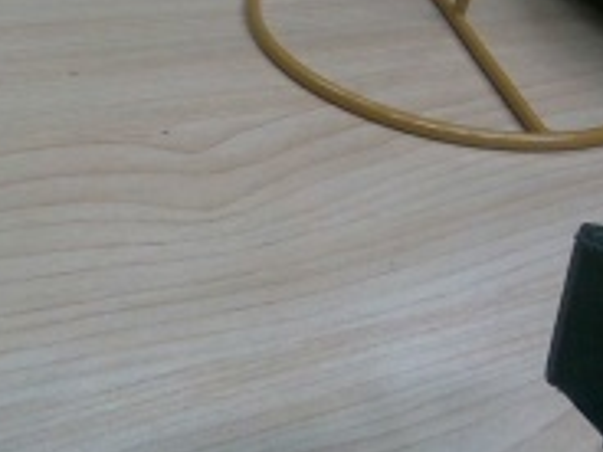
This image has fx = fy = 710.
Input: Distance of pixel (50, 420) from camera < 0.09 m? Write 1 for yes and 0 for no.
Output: 0
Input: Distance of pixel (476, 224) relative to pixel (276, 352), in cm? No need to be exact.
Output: ~7 cm
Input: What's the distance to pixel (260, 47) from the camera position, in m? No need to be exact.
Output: ~0.26 m
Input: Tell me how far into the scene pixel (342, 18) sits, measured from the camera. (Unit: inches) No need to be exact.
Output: ~11 in
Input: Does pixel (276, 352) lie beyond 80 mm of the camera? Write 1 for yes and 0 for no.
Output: 1
